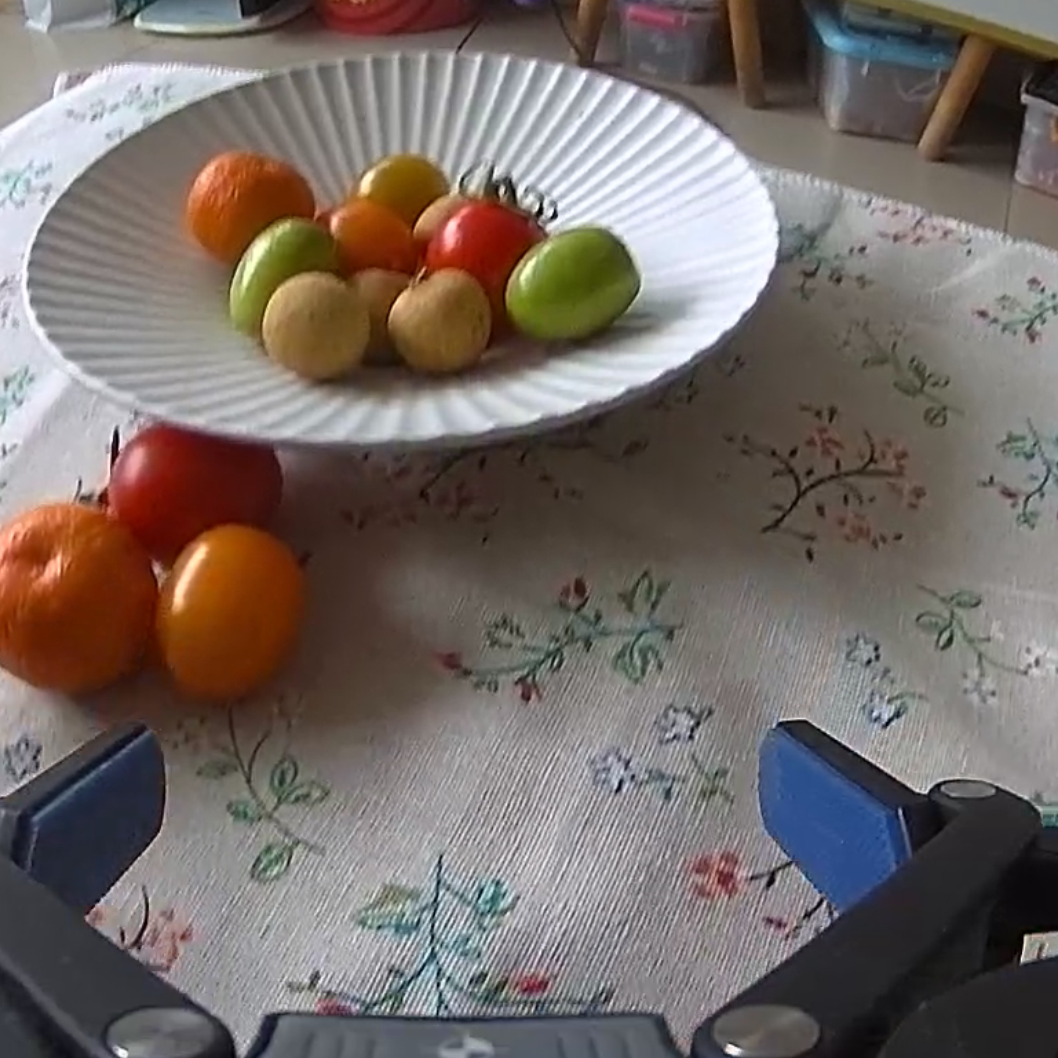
In centimetres, what is the displacement from the camera's optical center to the tangerine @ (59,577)? Use the axes x right, y down, z forward.
=> (-8.0, 1.6, 19.3)
